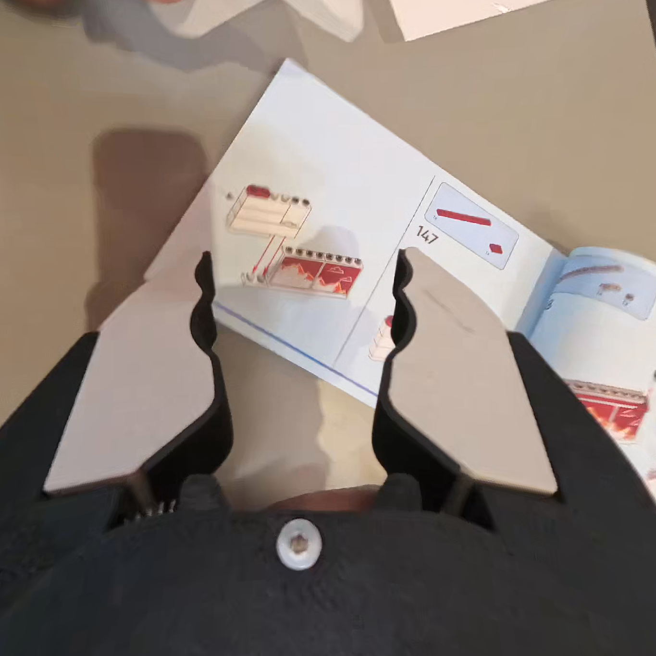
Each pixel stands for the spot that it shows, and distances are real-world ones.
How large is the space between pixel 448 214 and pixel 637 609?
0.588 feet

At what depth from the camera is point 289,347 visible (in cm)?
18.6

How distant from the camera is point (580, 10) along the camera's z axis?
0.220m

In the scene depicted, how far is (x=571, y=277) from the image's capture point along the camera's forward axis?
8.10 inches

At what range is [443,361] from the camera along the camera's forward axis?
8.6cm

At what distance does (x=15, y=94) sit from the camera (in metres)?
0.147

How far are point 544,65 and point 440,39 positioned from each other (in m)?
0.068

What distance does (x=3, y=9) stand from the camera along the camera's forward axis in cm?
14.2

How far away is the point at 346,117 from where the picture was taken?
185mm

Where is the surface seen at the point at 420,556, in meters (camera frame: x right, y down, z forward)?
(0.011, 0.028, 0.054)

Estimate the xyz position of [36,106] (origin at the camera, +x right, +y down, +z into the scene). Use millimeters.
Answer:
(-127, -98, 150)

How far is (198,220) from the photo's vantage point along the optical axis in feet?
0.557

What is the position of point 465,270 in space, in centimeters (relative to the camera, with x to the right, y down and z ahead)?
(7.3, -3.3, 20.9)

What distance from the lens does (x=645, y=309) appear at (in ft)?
0.624

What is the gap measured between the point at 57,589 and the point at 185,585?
0.015 metres
